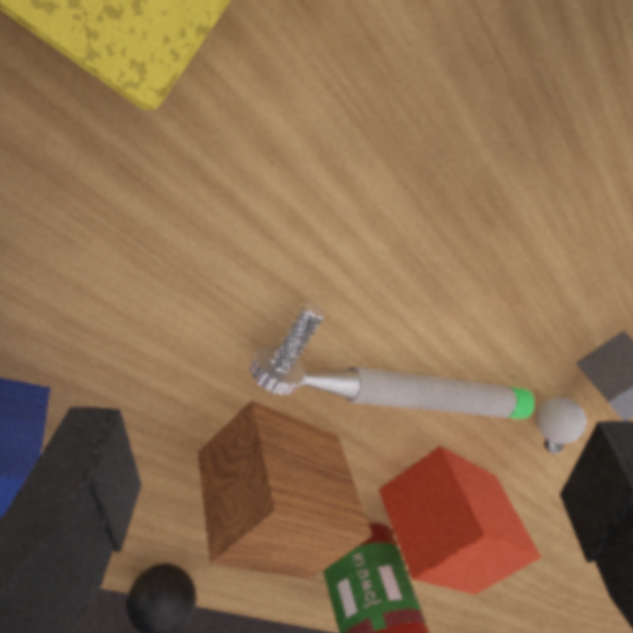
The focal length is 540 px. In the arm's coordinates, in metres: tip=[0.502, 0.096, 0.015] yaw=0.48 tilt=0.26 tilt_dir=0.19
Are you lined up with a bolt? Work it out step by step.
Bolt: at (280, 362)
Going straight down, the gripper lands at: (260, 188)
Gap right in the picture ≈ 0.003 m
Gap up in the picture ≈ -0.072 m
Picture right, in the arm's axes = (cos(yaw), sin(yaw)) = (cos(0.48), sin(0.48)) = (0.887, 0.462)
Picture up, in the arm's axes = (-sin(yaw), cos(yaw)) = (-0.462, 0.887)
Move = gap right · picture right + gap up · picture up = 0.003 · (0.887, 0.462) + (-0.072) · (-0.462, 0.887) = (0.036, -0.062) m
New position = tip + move = (0.502, 0.096) + (0.036, -0.062) = (0.538, 0.034) m
Length of the move = √(0.036² + (-0.062)²) = 0.072 m
Lined up (within 0.02 m)? 0.072 ≥ 0.02, so no
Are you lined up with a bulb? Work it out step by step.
Bulb: at (560, 422)
Going straight down, the gripper lands at: (260, 188)
Gap right in the picture ≈ 0.165 m
Gap up in the picture ≈ -0.151 m
Picture right, in the arm's axes = (cos(yaw), sin(yaw)) = (cos(0.48), sin(0.48)) = (0.887, 0.462)
Picture up, in the arm's axes = (-sin(yaw), cos(yaw)) = (-0.462, 0.887)
Move = gap right · picture right + gap up · picture up = 0.165 · (0.887, 0.462) + (-0.151) · (-0.462, 0.887) = (0.216, -0.058) m
New position = tip + move = (0.502, 0.096) + (0.216, -0.058) = (0.718, 0.038) m
Length of the move = √(0.216² + (-0.058)²) = 0.224 m
Lined up (within 0.02 m)? 0.224 ≥ 0.02, so no
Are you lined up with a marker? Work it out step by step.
Marker: at (422, 393)
Going straight down, the gripper lands at: (260, 188)
Gap right in the picture ≈ 0.074 m
Gap up in the picture ≈ -0.109 m
Picture right, in the arm's axes = (cos(yaw), sin(yaw)) = (cos(0.48), sin(0.48)) = (0.887, 0.462)
Picture up, in the arm's axes = (-sin(yaw), cos(yaw)) = (-0.462, 0.887)
Move = gap right · picture right + gap up · picture up = 0.074 · (0.887, 0.462) + (-0.109) · (-0.462, 0.887) = (0.116, -0.062) m
New position = tip + move = (0.502, 0.096) + (0.116, -0.062) = (0.618, 0.034) m
Length of the move = √(0.116² + (-0.062)²) = 0.132 m
Lined up (within 0.02 m)? 0.132 ≥ 0.02, so no
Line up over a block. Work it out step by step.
Block: at (278, 496)
Going straight down, the gripper lands at: (260, 188)
Gap right in the picture ≈ -0.006 m, ignoring height (the point only appears right of the landing spot because of the viewpoint)
Gap up in the picture ≈ -0.114 m
Picture right, in the arm's axes = (cos(yaw), sin(yaw)) = (cos(0.48), sin(0.48)) = (0.887, 0.462)
Picture up, in the arm's axes = (-sin(yaw), cos(yaw)) = (-0.462, 0.887)
Move = gap right · picture right + gap up · picture up = -0.006 · (0.887, 0.462) + (-0.114) · (-0.462, 0.887) = (0.047, -0.104) m
New position = tip + move = (0.502, 0.096) + (0.047, -0.104) = (0.549, -0.008) m
Length of the move = √(0.047² + (-0.104)²) = 0.114 m
Already lined up (within 0.02 m)? 0.114 ≥ 0.02, so no
